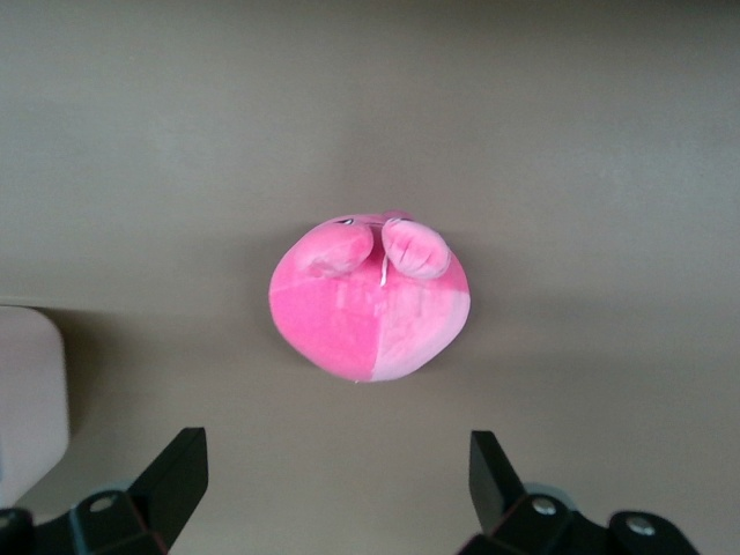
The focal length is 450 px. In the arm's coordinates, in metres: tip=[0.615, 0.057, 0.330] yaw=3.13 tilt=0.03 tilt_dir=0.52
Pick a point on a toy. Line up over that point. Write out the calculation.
Toy: at (370, 303)
Where the gripper would land: (362, 320)
Error right in the picture ≈ 0.007 m
Error up in the picture ≈ 0.015 m
Picture right, in the arm's axes = (cos(yaw), sin(yaw)) = (cos(3.13), sin(3.13)) = (-1.000, 0.012)
Picture up, in the arm's axes = (-sin(yaw), cos(yaw)) = (-0.012, -1.000)
Move = error right · picture right + error up · picture up = 0.007 · (-1.000, 0.012) + 0.015 · (-0.012, -1.000) = (-0.007, -0.015) m
New position = tip + move = (0.615, 0.057) + (-0.007, -0.015) = (0.608, 0.042) m
Distance to move = √((-0.007)² + (-0.015)²) = 0.017 m
Lined up already (within 0.02 m)? 0.017 < 0.02, so yes
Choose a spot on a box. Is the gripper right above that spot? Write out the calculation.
Box: at (29, 393)
Where the gripper would land: (362, 320)
Error right in the picture ≈ -0.329 m
Error up in the picture ≈ -0.081 m
Picture right, in the arm's axes = (cos(yaw), sin(yaw)) = (cos(3.13), sin(3.13)) = (-1.000, 0.012)
Picture up, in the arm's axes = (-sin(yaw), cos(yaw)) = (-0.012, -1.000)
Move = error right · picture right + error up · picture up = -0.329 · (-1.000, 0.012) + (-0.081) · (-0.012, -1.000) = (0.330, 0.077) m
New position = tip + move = (0.615, 0.057) + (0.330, 0.077) = (0.945, 0.134) m
Distance to move = √(0.330² + 0.077²) = 0.339 m
Lined up (within 0.02 m)? 0.339 ≥ 0.02, so no
